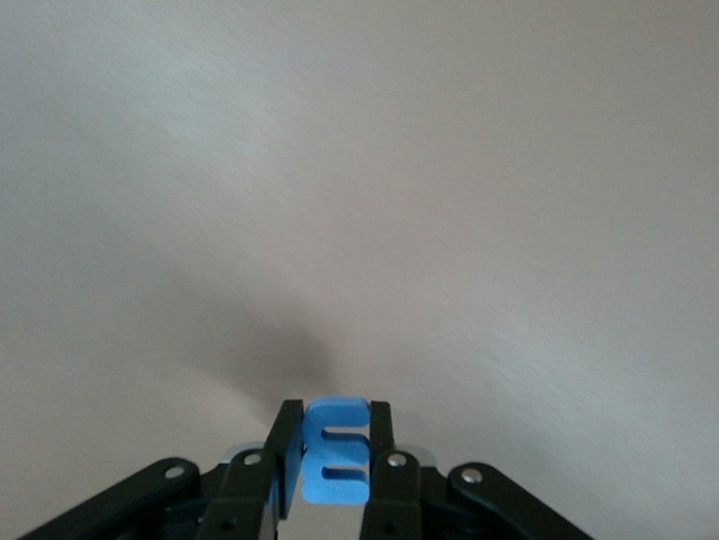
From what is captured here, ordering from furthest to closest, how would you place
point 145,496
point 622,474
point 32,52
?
point 622,474, point 32,52, point 145,496

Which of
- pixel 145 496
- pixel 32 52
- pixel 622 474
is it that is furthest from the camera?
pixel 622 474

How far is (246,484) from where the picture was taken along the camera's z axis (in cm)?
10.8

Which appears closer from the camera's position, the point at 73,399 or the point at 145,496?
the point at 145,496

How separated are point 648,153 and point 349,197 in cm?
14.0

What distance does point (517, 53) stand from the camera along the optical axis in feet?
0.628

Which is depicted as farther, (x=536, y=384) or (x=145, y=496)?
(x=536, y=384)

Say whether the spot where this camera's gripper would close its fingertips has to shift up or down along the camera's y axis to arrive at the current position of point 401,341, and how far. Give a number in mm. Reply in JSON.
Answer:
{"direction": "up", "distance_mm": 33}

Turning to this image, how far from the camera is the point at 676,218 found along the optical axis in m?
0.202

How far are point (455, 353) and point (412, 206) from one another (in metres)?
0.069

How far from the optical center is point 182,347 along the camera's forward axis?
18.7 centimetres

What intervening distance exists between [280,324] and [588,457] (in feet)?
0.519

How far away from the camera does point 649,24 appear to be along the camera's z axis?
0.196m

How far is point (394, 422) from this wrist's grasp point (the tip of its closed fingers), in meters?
0.041

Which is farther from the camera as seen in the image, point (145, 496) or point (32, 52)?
point (32, 52)

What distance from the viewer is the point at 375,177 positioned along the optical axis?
19.0cm

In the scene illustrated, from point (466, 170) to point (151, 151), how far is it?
13.5 centimetres

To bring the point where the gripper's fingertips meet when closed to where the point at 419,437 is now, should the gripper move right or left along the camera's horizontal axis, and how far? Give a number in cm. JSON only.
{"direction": "right", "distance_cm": 3.6}

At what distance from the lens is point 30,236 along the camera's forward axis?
18.0cm

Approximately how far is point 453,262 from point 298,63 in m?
0.109

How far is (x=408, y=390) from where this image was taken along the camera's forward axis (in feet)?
0.645

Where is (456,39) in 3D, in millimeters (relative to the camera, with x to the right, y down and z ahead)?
(41, -102, 189)

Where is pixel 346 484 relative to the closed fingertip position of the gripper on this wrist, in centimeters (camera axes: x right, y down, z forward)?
(0.5, 1.1, -1.3)

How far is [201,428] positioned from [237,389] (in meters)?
0.023

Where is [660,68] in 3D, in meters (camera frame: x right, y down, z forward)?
(0.136, -0.094, 0.197)

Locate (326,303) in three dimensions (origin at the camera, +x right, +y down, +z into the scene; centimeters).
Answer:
(-1.6, 1.2, 19.1)

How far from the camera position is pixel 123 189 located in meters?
0.182
